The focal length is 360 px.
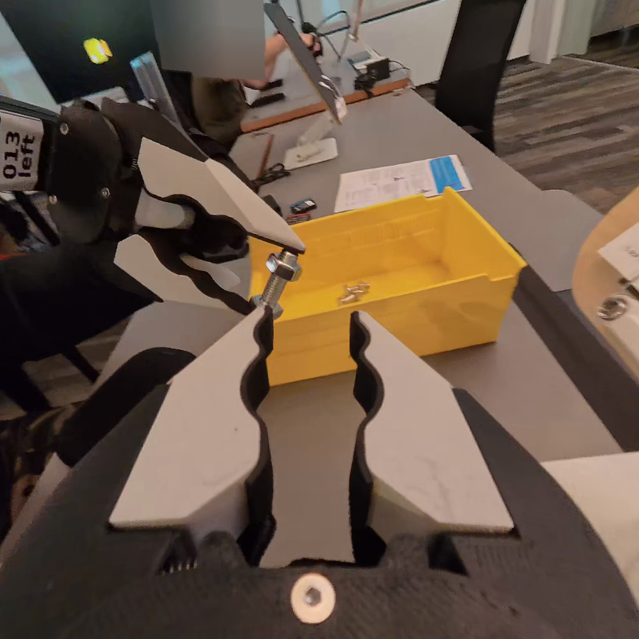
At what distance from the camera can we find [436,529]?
6.0cm

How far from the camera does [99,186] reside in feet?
0.676

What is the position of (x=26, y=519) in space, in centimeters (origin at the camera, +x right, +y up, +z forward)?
(-30.4, -20.9, 35.3)

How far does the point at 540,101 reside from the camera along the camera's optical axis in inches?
130.17

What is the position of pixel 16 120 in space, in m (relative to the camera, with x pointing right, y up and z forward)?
(-0.152, 0.098, 0.188)

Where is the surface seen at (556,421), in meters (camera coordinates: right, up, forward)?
(0.209, -0.093, 0.319)

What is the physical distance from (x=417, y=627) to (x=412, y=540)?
14 millimetres

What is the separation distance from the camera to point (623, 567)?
0.743ft

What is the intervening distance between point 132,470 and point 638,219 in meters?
0.259

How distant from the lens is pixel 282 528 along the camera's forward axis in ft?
0.968

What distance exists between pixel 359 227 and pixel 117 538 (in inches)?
19.65

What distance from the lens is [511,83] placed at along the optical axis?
12.936 ft

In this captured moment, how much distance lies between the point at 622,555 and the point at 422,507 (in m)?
0.277

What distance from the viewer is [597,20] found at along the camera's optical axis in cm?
417.1

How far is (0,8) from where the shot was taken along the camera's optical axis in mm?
2967

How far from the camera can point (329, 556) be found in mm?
270

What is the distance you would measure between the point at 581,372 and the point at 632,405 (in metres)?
0.047

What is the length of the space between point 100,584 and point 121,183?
0.209 meters
